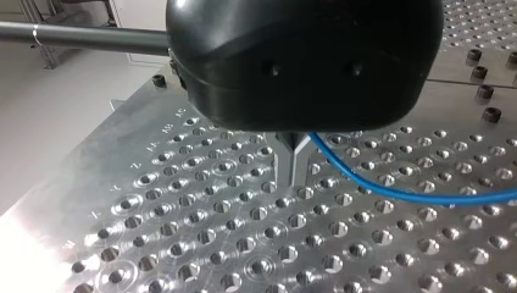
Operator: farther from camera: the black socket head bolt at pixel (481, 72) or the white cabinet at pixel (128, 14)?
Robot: white cabinet
